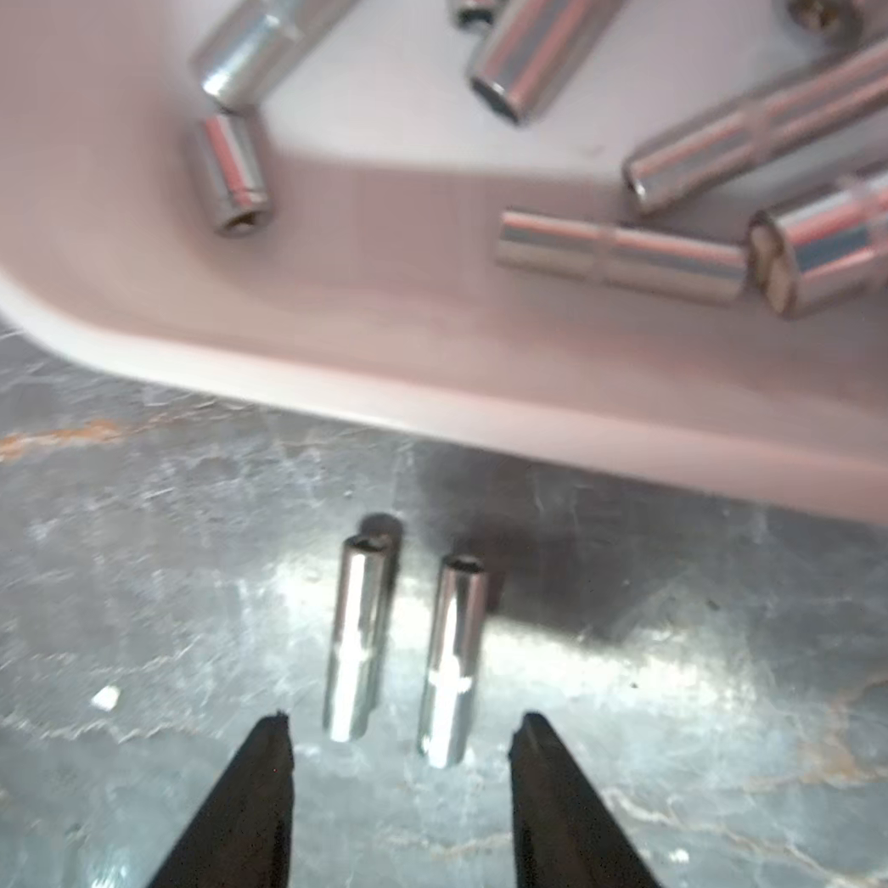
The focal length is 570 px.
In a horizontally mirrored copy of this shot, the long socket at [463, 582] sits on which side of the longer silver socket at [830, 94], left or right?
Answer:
Right.
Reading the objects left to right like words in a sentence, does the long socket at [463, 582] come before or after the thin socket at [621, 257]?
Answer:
Before.
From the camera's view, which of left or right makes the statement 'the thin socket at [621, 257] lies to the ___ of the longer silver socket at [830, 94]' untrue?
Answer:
Right.
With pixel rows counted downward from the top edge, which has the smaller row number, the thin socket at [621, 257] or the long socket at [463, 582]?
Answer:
The thin socket.
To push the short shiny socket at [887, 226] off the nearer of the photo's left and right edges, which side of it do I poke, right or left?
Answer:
Left.
